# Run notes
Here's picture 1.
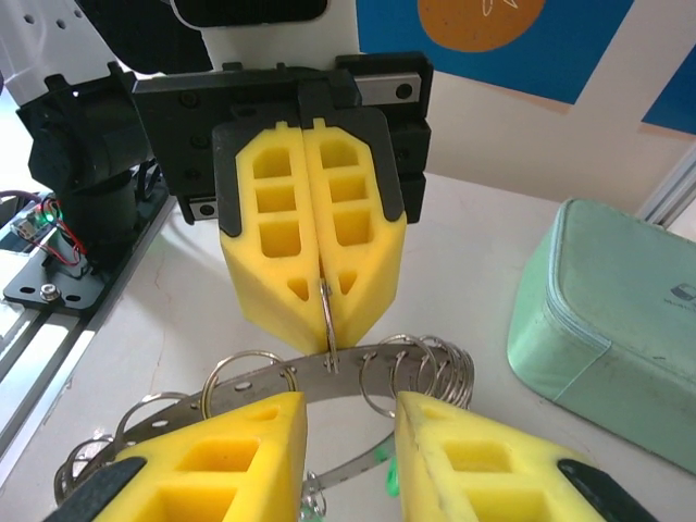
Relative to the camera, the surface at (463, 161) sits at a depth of 68.2 centimeters.
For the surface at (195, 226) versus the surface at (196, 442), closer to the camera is the surface at (196, 442).
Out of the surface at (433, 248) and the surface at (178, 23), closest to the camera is the surface at (178, 23).
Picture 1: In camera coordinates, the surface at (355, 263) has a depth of 10.9 centimeters.
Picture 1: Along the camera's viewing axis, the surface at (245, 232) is 11.1 centimeters out.
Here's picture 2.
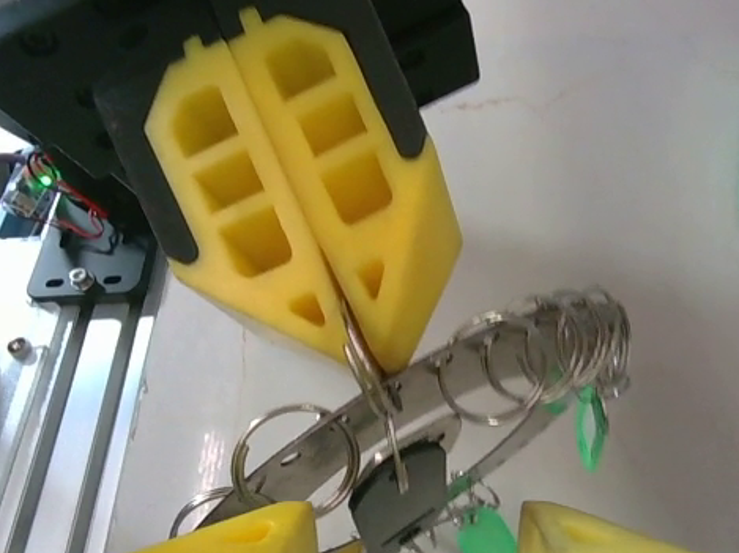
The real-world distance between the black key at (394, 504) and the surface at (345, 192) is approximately 6.0 centimeters.
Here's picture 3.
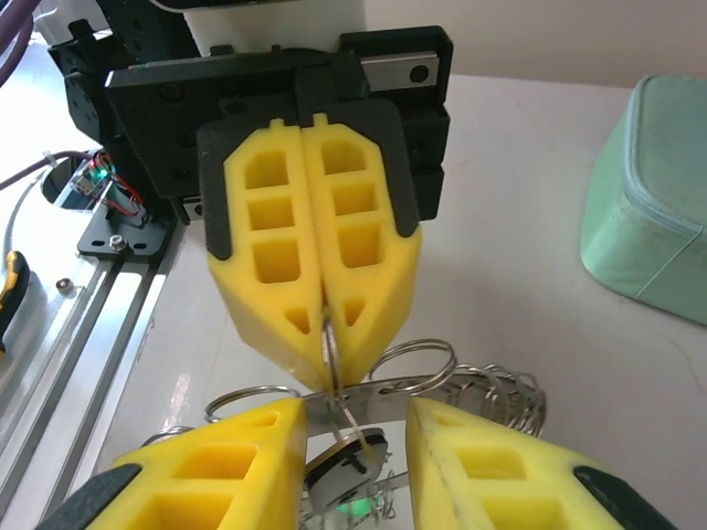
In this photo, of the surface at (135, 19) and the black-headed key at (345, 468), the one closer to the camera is the black-headed key at (345, 468).
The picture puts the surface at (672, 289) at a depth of 33.3 centimeters.
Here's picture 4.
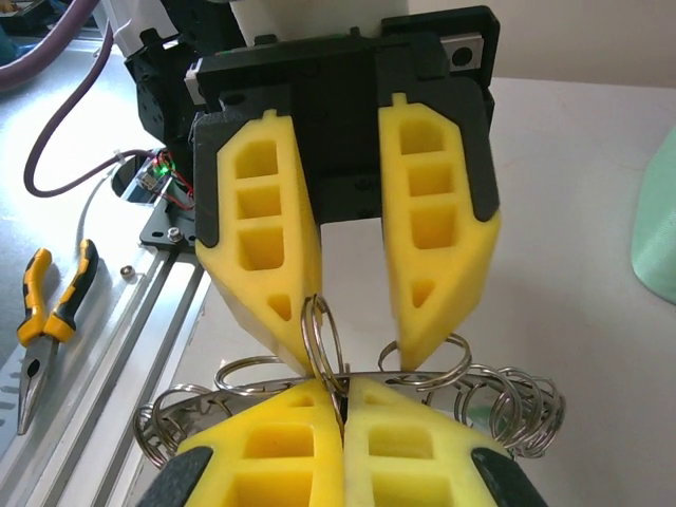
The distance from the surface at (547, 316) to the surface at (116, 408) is 32.5 centimeters.
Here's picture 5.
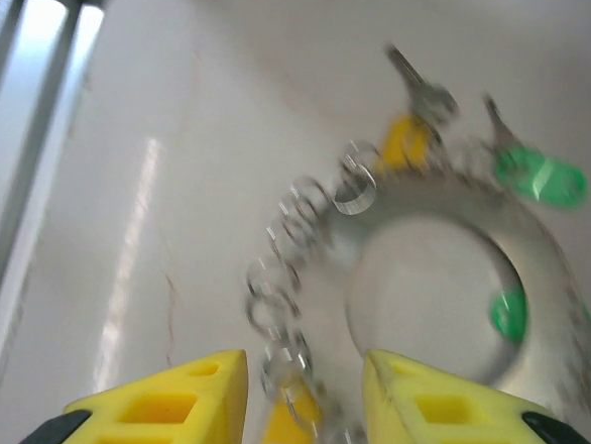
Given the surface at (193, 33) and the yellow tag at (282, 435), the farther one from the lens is the surface at (193, 33).
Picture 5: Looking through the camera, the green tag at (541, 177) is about 20.5 centimeters away.
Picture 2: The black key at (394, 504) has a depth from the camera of 11.7 centimeters.
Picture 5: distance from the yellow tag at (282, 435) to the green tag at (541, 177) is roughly 18.1 centimeters
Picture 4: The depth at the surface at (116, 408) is 28.2 centimeters.
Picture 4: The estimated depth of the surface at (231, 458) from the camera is 6.1 centimeters.
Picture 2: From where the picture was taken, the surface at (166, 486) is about 30.5 centimeters away.
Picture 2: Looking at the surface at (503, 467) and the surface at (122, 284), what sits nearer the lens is the surface at (503, 467).
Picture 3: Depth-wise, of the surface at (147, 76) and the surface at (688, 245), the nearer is the surface at (147, 76).
